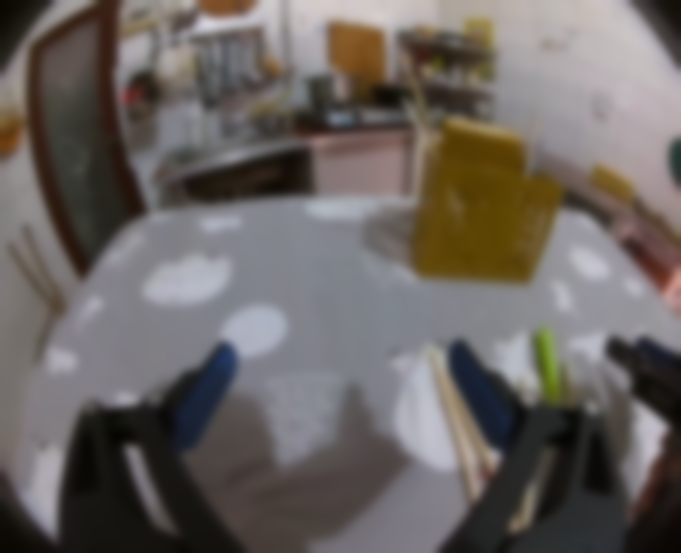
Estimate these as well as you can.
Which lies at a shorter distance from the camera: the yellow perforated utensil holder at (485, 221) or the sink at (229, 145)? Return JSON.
{"estimate": "yellow perforated utensil holder"}

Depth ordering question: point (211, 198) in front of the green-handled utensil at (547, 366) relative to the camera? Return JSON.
{"estimate": false}

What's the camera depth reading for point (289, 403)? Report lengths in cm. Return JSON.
{"estimate_cm": 17.1}

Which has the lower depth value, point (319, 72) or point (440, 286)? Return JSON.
{"estimate": "point (440, 286)"}

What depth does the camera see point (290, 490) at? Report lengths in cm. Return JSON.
{"estimate_cm": 11.9}

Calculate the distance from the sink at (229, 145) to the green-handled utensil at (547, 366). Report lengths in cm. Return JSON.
{"estimate_cm": 120.3}

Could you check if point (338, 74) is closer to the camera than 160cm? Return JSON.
{"estimate": true}

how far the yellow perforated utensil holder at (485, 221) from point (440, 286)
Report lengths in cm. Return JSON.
{"estimate_cm": 8.4}

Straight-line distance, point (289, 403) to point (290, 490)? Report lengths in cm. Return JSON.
{"estimate_cm": 6.6}

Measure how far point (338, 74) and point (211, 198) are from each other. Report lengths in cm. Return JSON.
{"estimate_cm": 79.6}

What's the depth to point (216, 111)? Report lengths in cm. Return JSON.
{"estimate_cm": 106.9}

